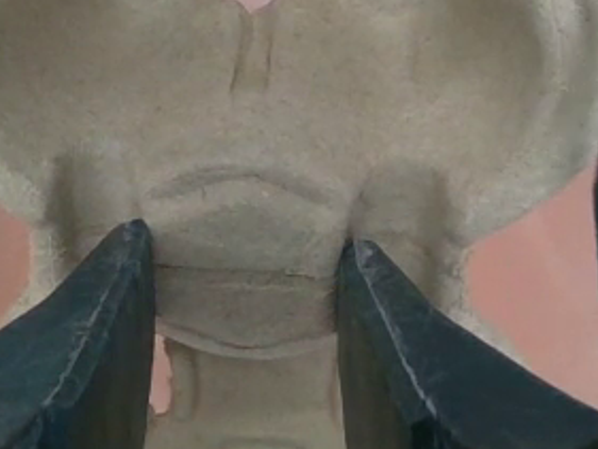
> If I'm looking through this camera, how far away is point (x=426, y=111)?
Somewhere near 14.0 centimetres.
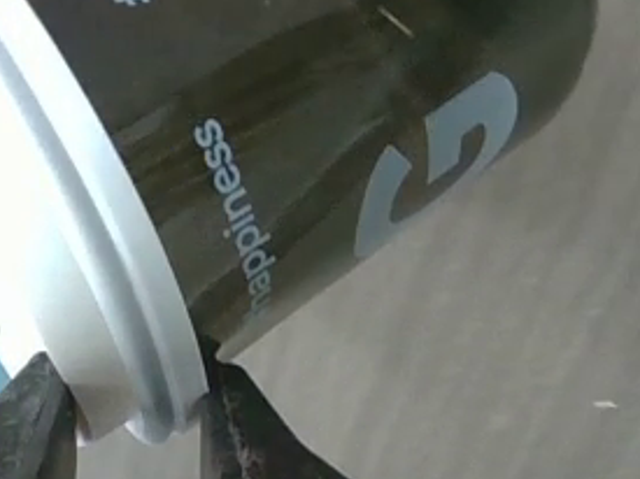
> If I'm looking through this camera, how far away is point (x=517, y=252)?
Somewhere near 28.0 centimetres.
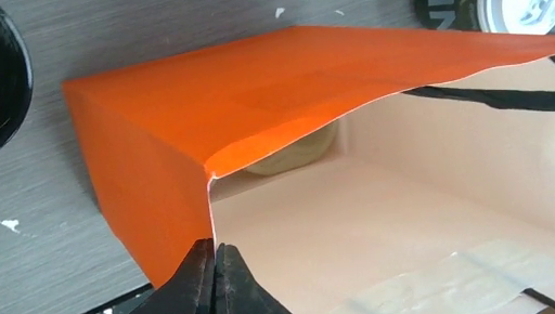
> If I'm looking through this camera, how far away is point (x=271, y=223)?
Somewhere near 35.0 centimetres.
